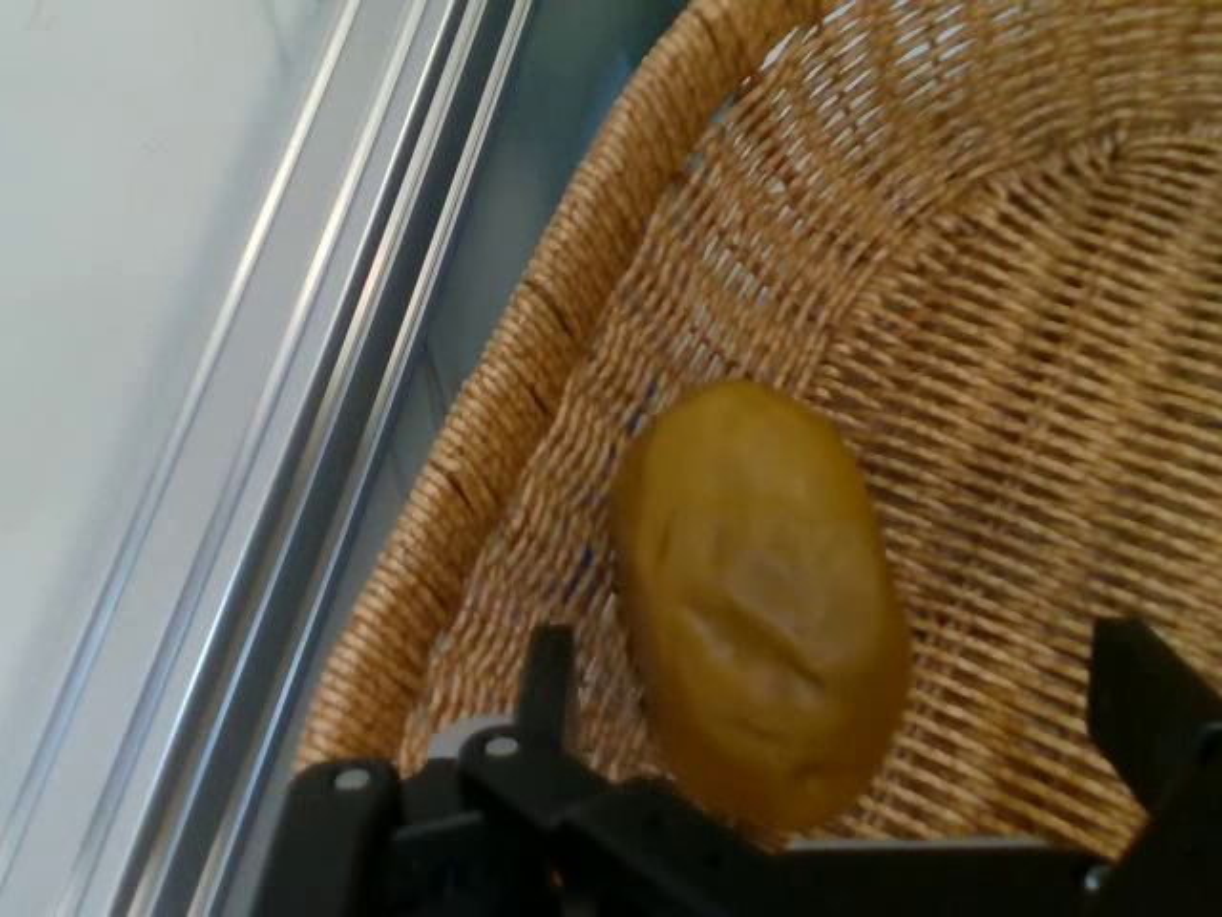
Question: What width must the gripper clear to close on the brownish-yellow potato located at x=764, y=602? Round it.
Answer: about 5cm

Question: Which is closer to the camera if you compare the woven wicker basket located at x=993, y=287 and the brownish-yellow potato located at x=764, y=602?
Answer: the brownish-yellow potato

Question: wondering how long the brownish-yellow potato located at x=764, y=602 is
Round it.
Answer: about 9cm

